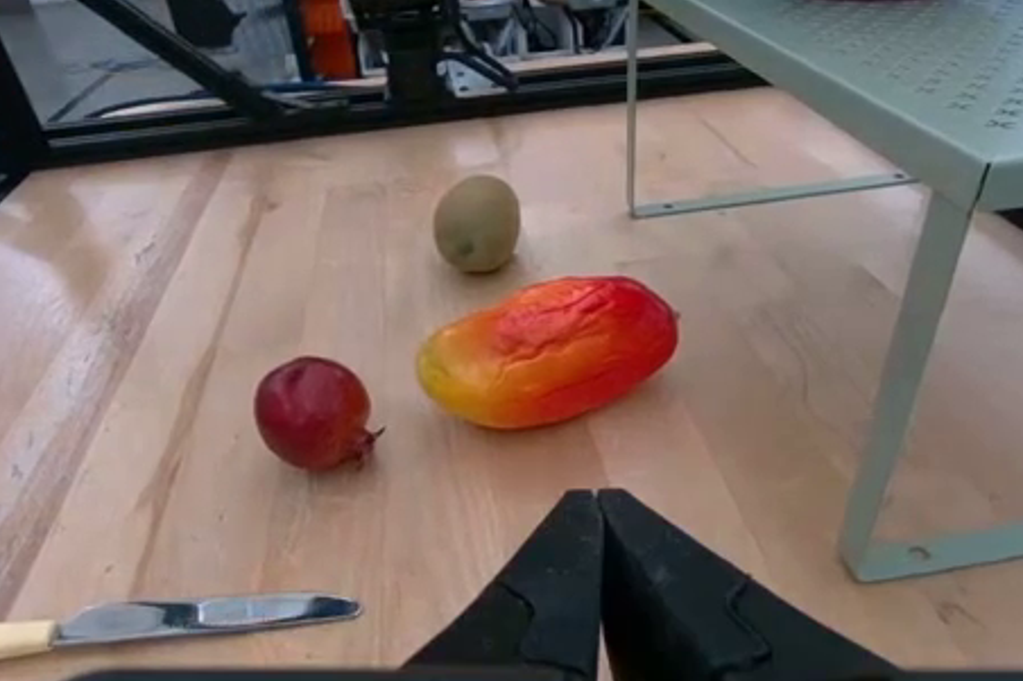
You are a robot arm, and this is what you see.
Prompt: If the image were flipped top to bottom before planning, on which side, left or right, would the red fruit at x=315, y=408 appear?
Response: Left.

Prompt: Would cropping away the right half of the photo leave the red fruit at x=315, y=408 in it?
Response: Yes.

